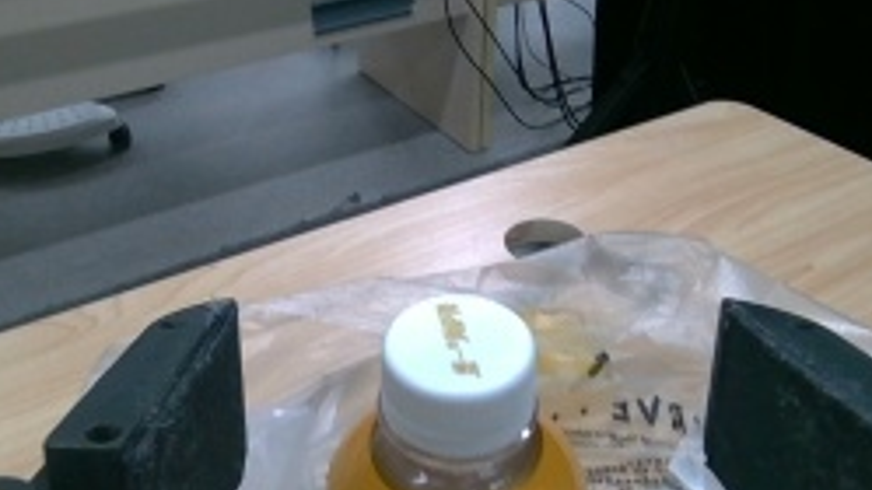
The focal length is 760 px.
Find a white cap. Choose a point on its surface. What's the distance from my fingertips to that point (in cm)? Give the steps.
Where the fingertips would meet: pixel (461, 358), depth ~ 11.4 cm
White cap: pixel (460, 341), depth ~ 14.4 cm
Ahead = object depth - fingertip depth = 14.4 - 11.4 = 3.0 cm
Right of the fingertips ~ 0.2 cm
Down from the fingertips ~ -0.1 cm
Straight-line distance = sqrt(ahead**2 + right**2 + down**2) = sqrt(3.0**2 + 0.2**2 + (-0.1)**2) = 3.0 cm
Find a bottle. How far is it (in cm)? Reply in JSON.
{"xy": [453, 474], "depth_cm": 14.7}
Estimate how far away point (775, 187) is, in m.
0.498
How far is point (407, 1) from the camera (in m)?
1.488
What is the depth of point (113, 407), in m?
0.074
